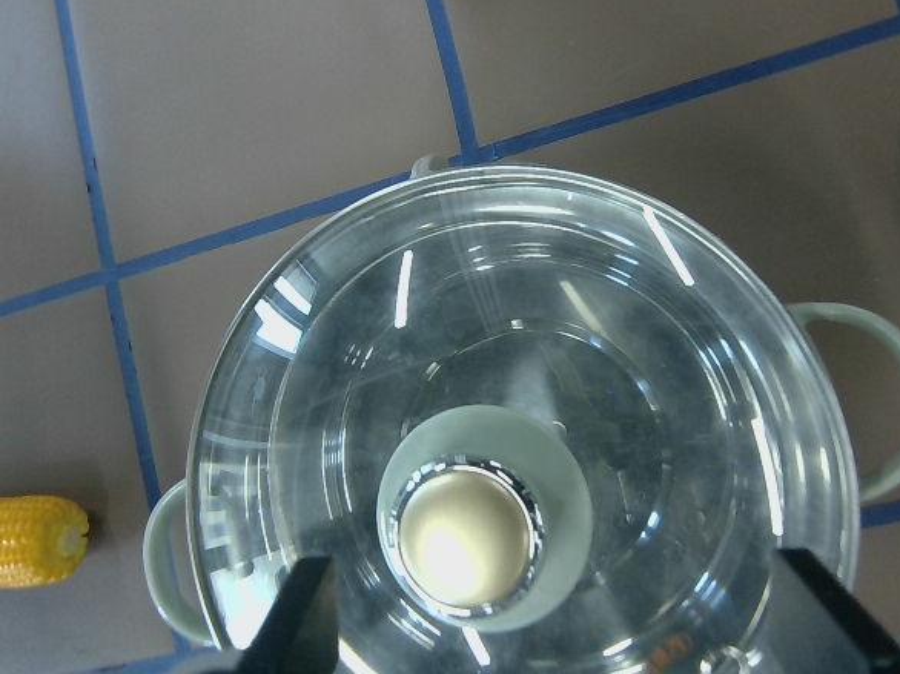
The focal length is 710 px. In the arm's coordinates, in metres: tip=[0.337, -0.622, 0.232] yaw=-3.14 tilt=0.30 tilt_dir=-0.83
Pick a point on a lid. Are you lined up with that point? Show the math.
Lid: pixel (493, 512)
Spot straight below the gripper: (577, 517)
Error right in the picture ≈ -0.021 m
Error up in the picture ≈ 0.005 m
Picture right, in the arm's axes = (cos(yaw), sin(yaw)) = (cos(-3.14), sin(-3.14)) = (-1.000, -0.002)
Picture up, in the arm's axes = (-sin(yaw), cos(yaw)) = (0.002, -1.000)
Move = error right × picture right + error up × picture up = -0.021 × (-1.000, -0.002) + 0.005 × (0.002, -1.000) = (0.021, -0.005) m
New position = tip + move = (0.337, -0.622) + (0.021, -0.005) = (0.358, -0.627) m
Distance to move = √(0.021² + (-0.005)²) = 0.022 m
Lined up (within 0.02 m)? 0.022 ≥ 0.02, so no
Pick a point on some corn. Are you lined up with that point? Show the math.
Corn: pixel (42, 527)
Spot straight below the gripper: (577, 517)
Error right in the picture ≈ -0.319 m
Error up in the picture ≈ -0.033 m
Picture right, in the arm's axes = (cos(yaw), sin(yaw)) = (cos(-3.14), sin(-3.14)) = (-1.000, -0.002)
Picture up, in the arm's axes = (-sin(yaw), cos(yaw)) = (0.002, -1.000)
Move = error right × picture right + error up × picture up = -0.319 × (-1.000, -0.002) + (-0.033) × (0.002, -1.000) = (0.319, 0.034) m
New position = tip + move = (0.337, -0.622) + (0.319, 0.034) = (0.656, -0.588) m
Distance to move = √(0.319² + 0.034²) = 0.321 m
Lined up (within 0.02 m)? 0.321 ≥ 0.02, so no
